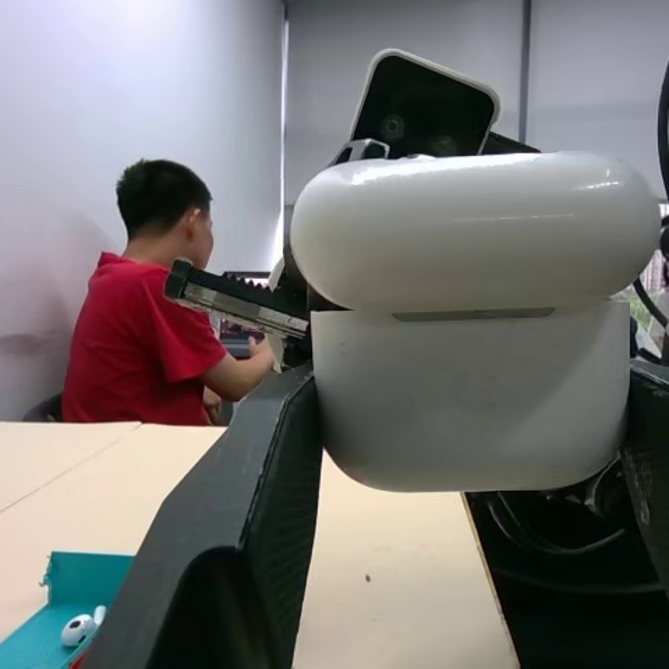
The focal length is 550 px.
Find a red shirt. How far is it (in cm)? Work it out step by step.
Location: (142, 349)
Opposite edges: (73, 333), (211, 367)
Span in the image = √((211 - 73)² + (367 - 333)²) = 142 px
Physical span ≈ 25.7 cm
Distance = focal length · physical span / span in the image = 550 · 25.7 / 142 = 99.5 cm
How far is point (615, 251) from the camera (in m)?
0.07
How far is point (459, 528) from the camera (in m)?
0.46
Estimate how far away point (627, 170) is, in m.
0.08
